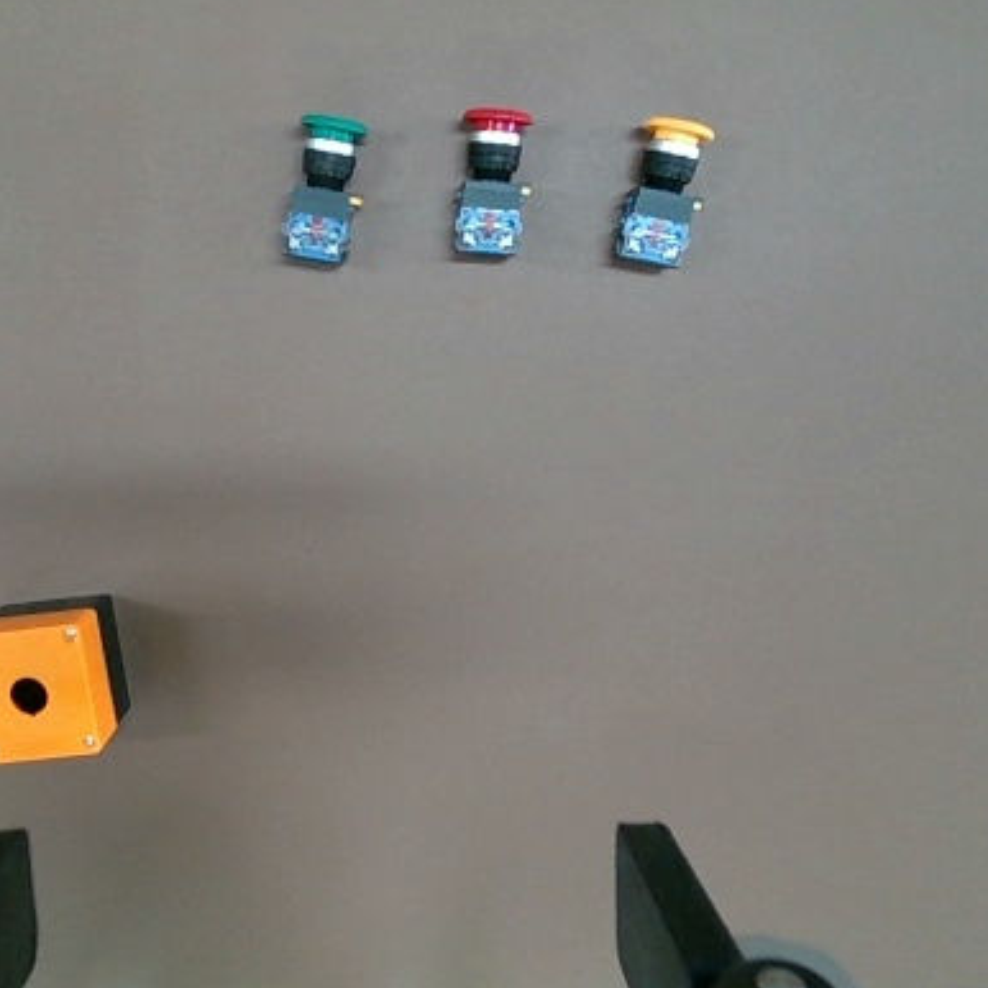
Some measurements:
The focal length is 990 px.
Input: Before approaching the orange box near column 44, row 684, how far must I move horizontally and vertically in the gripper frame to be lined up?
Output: 7.2 inches left / 4.0 inches down
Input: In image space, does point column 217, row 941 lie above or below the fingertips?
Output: below
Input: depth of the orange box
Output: 22.4 inches
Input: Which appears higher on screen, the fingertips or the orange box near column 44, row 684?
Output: the orange box near column 44, row 684
